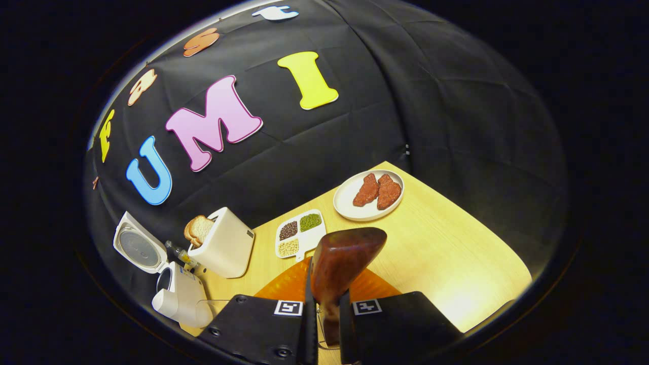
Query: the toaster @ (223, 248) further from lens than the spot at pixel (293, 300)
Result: Yes.
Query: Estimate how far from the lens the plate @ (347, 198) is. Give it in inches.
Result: 18.7in.
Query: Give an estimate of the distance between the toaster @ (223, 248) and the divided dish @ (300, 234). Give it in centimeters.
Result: 22.7cm.
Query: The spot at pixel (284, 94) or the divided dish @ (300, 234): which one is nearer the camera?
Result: The divided dish @ (300, 234).
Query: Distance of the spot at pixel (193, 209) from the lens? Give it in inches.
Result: 21.0in.
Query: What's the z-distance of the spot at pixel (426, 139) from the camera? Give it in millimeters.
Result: 618mm.
